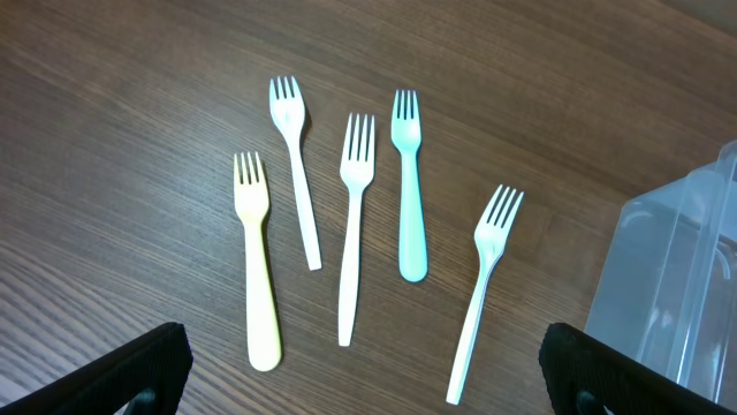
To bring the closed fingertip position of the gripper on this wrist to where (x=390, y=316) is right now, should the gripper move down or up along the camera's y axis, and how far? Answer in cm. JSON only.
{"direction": "down", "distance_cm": 4.7}

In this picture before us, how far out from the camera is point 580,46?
1.209 feet

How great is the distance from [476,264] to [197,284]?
8.40 inches

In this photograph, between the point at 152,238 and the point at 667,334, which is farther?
the point at 152,238

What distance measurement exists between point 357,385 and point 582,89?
0.33 m

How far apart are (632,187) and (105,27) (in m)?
0.48

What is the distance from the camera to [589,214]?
12.66 inches

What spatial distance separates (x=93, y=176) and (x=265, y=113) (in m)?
0.14

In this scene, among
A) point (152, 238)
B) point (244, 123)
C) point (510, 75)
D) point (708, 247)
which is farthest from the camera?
point (510, 75)

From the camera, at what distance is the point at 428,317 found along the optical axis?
284 millimetres

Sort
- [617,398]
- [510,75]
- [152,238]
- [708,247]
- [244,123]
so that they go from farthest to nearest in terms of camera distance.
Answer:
[510,75] > [244,123] > [152,238] > [708,247] > [617,398]

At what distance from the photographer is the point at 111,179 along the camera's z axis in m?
0.28

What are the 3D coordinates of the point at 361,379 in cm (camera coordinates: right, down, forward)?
(-0.6, 12.3, 26.8)

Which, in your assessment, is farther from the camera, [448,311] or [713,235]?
[448,311]

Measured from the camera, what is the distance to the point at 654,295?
0.24 metres

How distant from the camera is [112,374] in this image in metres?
0.07

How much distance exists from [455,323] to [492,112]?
0.19 meters

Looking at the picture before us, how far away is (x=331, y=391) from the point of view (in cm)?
26.4

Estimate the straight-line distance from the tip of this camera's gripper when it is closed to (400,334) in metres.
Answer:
0.20

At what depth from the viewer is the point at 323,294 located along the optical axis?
11.03 inches

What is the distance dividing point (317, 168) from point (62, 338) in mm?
214

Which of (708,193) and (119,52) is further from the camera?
(119,52)

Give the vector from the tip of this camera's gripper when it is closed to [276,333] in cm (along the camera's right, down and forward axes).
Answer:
(-6.5, 5.5, 17.0)

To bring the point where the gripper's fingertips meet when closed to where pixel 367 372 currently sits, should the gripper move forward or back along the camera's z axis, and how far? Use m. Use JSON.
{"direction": "forward", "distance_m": 0.174}

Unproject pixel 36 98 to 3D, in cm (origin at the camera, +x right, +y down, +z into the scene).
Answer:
(-26.5, -8.8, 29.5)

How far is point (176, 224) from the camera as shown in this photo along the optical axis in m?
0.28

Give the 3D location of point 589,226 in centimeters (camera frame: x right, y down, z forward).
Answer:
(18.9, 1.5, 31.9)
